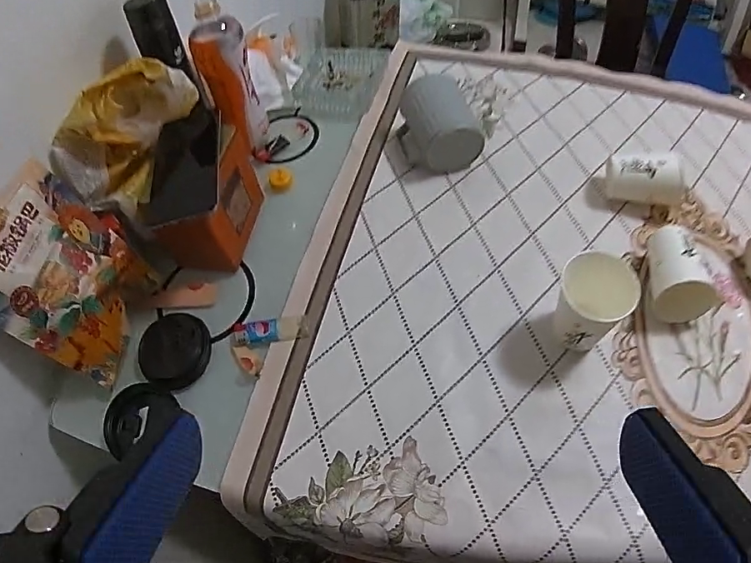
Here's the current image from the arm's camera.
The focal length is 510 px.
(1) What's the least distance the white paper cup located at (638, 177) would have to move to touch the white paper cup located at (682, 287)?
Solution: 6.2 centimetres
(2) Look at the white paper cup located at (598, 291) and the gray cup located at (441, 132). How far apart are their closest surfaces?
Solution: 20.9 centimetres
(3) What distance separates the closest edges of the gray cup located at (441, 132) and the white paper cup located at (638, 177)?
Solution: 15.0 centimetres
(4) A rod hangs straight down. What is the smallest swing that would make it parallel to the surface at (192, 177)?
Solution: 88 degrees
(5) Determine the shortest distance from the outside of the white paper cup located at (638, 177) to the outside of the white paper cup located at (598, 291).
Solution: 15.3 centimetres
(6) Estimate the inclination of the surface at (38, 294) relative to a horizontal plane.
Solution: 57 degrees
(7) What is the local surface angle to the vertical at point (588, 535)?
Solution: 90 degrees
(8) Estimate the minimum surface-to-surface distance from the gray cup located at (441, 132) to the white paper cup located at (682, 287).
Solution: 22.5 centimetres
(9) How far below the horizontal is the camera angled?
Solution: 58 degrees
